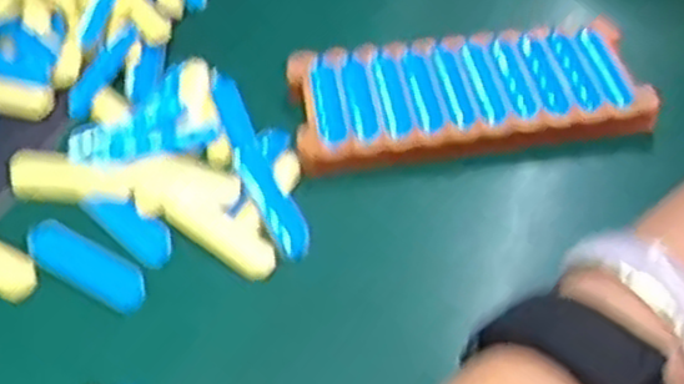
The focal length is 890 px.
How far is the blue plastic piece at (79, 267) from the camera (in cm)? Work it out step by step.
Edges: (27, 235), (145, 298)
Physical size: about 5.8 cm
Size in pixels = sqrt((145 - 27)^2 + (298 - 235)^2) = 134 px
Distance = focal length * physical size / size in pixels = 890 * 5.8 / 134 = 38.5 cm
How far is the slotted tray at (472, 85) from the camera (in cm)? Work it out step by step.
Edges: (296, 139), (657, 92)
Physical size: about 18.2 cm
Size in pixels = sqrt((657 - 296)^2 + (139 - 92)^2) = 364 px
Distance = focal length * physical size / size in pixels = 890 * 18.2 / 364 = 44.5 cm
